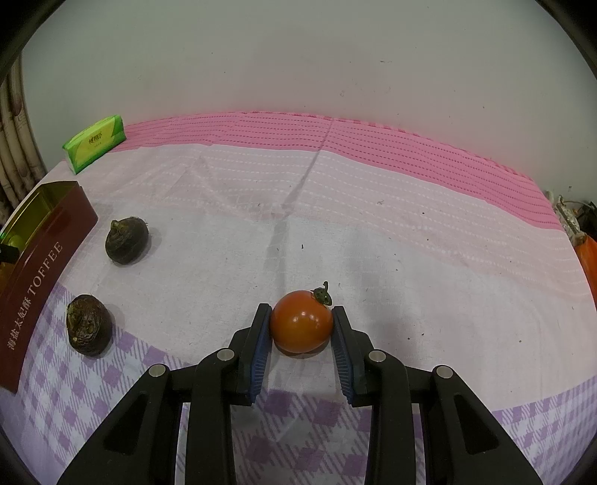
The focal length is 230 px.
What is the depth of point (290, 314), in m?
0.103
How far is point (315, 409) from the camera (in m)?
0.095
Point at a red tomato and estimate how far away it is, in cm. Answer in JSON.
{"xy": [302, 326], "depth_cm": 10.1}
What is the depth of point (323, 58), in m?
0.274
